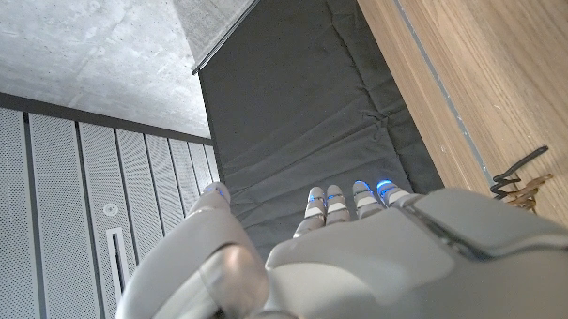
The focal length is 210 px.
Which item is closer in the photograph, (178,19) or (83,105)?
(178,19)

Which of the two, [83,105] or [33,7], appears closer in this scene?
[33,7]

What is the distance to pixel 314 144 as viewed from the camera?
81.8cm

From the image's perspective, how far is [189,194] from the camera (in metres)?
1.696

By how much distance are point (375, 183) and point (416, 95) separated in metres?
0.301

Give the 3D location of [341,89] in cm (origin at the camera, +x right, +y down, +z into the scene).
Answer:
(20.8, -23.2, 77.6)

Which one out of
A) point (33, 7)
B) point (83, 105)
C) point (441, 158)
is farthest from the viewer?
point (83, 105)

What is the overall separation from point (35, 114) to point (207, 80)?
2.915ft

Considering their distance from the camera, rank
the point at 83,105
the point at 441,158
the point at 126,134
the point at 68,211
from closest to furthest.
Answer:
the point at 441,158, the point at 68,211, the point at 83,105, the point at 126,134

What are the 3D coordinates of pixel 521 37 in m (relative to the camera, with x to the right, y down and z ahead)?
(0.187, -0.088, 0.174)

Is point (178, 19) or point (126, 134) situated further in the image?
point (126, 134)

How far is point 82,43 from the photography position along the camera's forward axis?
36.90 inches

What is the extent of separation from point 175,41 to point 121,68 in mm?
323

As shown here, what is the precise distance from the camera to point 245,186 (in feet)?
3.183

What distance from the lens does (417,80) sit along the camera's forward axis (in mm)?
434

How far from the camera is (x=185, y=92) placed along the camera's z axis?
4.761 ft

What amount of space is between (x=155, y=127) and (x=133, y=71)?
579mm

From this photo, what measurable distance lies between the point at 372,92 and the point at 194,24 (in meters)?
0.921

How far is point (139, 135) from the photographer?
1.526m

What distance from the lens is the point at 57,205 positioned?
1.003 metres

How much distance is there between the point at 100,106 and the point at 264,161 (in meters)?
1.157

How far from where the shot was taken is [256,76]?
1.003 metres

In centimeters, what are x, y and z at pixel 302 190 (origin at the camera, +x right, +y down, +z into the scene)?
(7.5, 11.8, 83.1)
